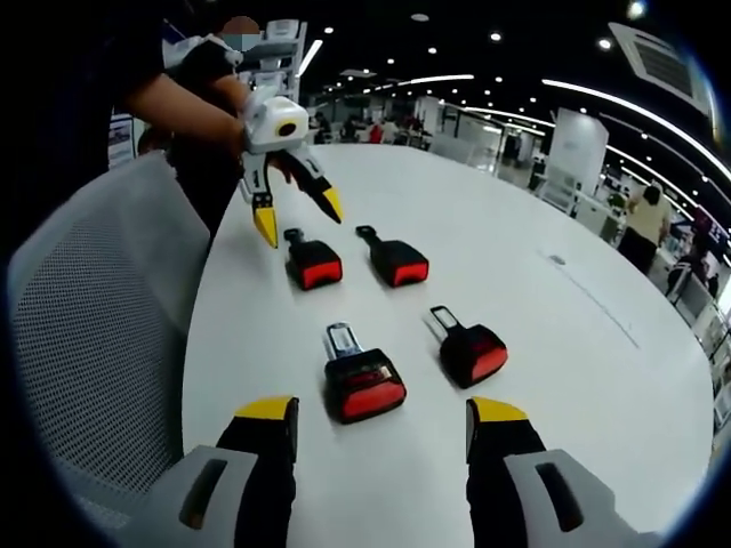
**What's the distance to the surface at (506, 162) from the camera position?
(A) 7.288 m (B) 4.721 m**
B

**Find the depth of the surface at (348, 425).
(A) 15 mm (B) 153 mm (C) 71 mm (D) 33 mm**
B

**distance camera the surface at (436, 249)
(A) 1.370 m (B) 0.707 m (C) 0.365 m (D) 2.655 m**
C

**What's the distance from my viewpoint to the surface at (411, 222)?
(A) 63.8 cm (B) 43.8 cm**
B

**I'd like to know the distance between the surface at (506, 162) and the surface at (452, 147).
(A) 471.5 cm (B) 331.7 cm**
A

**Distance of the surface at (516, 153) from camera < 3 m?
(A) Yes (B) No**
B

